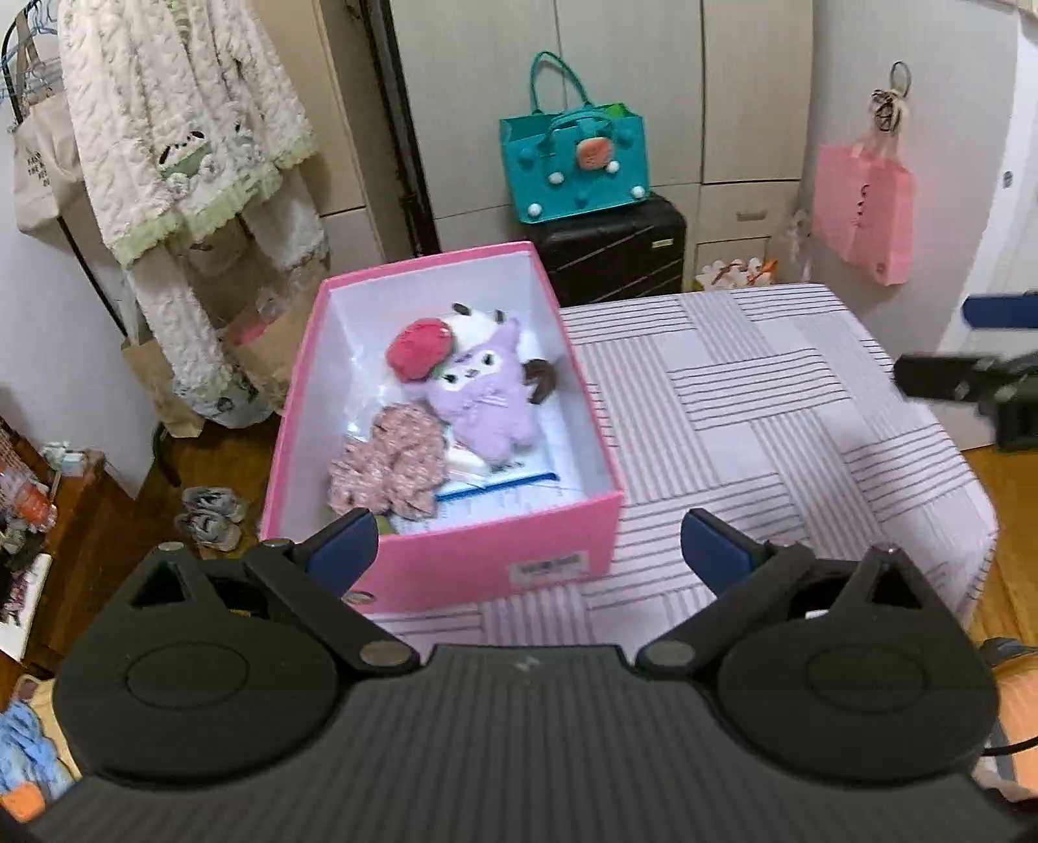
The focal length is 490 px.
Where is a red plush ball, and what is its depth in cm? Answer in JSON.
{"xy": [419, 350], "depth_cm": 35.7}
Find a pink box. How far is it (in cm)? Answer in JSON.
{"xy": [492, 552], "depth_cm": 25.4}
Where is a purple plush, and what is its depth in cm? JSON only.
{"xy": [484, 395], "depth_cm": 34.6}
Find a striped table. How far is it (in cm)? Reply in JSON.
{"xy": [747, 415], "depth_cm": 39.9}
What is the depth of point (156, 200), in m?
0.539
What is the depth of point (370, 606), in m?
0.291
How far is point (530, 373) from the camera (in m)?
0.429
